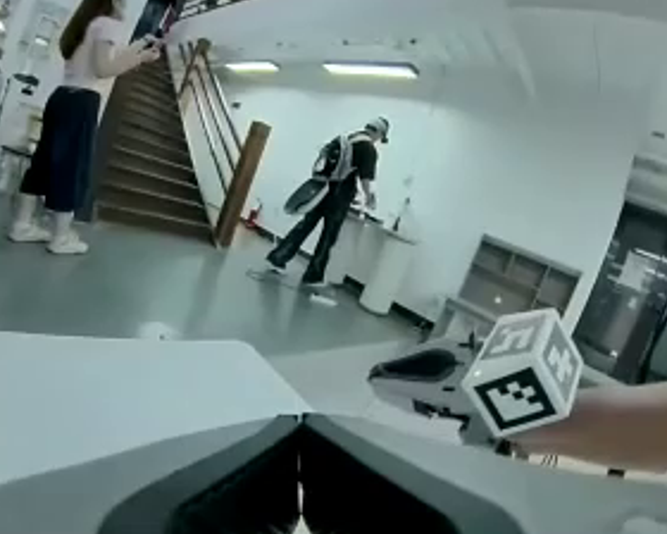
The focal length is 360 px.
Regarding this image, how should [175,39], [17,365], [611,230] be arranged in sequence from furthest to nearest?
[175,39] > [611,230] > [17,365]

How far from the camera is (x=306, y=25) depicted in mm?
3183

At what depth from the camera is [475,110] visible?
129.51 inches

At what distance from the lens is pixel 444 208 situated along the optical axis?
3.411 m

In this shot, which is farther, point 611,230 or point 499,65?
point 499,65

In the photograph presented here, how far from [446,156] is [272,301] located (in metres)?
2.245

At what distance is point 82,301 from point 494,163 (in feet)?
11.172

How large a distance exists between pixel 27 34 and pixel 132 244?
4230 millimetres

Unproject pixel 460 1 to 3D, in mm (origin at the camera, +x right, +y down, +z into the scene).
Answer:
(933, -1870, 2112)

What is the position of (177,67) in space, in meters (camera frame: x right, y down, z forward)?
(-2.358, -3.022, 4.699)

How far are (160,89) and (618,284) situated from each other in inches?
276.22

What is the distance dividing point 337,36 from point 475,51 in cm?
146.4

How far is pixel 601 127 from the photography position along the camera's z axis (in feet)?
8.680

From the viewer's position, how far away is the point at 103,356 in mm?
643

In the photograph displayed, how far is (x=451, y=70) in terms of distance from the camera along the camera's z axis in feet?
11.314

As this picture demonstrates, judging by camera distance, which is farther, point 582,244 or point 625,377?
point 625,377

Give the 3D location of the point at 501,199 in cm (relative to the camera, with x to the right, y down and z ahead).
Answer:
(154.4, -60.7, 311.0)

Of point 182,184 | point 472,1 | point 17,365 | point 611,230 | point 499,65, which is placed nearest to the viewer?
point 17,365

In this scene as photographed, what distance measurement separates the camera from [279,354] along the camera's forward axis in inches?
74.95

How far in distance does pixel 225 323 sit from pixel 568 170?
9.944ft

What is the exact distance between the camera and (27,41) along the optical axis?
11.491 feet

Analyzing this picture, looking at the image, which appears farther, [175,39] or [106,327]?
[175,39]

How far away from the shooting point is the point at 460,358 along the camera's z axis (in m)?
0.355
